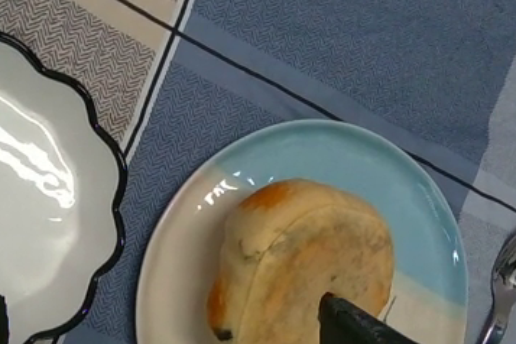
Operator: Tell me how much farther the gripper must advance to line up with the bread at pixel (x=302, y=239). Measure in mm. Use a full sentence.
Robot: The bread at pixel (x=302, y=239) lies ahead of the gripper tips, along the gripper axis, by 81 millimetres.
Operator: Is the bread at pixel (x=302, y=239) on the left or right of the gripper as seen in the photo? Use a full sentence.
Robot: Relative to my fingers, the bread at pixel (x=302, y=239) is on my right.
